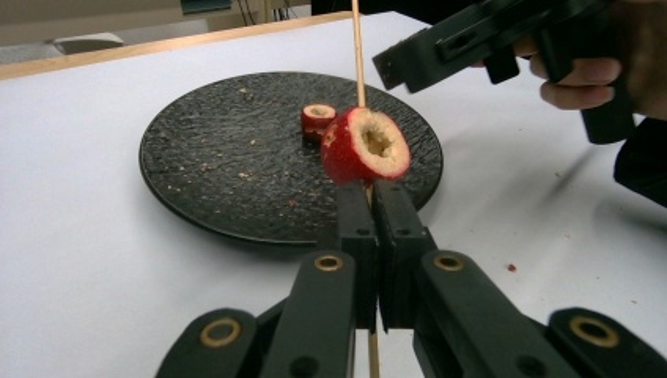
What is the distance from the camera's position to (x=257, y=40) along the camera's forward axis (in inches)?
17.20

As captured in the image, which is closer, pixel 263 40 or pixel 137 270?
pixel 137 270

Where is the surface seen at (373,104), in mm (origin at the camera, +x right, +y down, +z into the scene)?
(35, -75, 303)

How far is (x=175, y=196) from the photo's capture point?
191 mm

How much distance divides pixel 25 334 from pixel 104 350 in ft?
0.118

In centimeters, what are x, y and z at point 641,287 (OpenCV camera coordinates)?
(17.9, 5.7, 19.7)

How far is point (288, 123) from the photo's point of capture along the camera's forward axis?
0.278 m

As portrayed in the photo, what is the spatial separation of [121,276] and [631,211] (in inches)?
13.25

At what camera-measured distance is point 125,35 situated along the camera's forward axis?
1.391m

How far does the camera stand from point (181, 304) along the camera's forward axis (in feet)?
0.546

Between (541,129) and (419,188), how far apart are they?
0.632 feet

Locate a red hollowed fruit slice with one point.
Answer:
(365,145)

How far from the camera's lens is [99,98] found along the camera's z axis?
0.300 metres

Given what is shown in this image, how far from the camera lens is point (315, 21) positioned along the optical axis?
0.556 metres

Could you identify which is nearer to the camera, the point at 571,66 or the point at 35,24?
the point at 571,66

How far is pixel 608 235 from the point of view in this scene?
22.8 centimetres

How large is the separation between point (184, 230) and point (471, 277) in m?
0.178
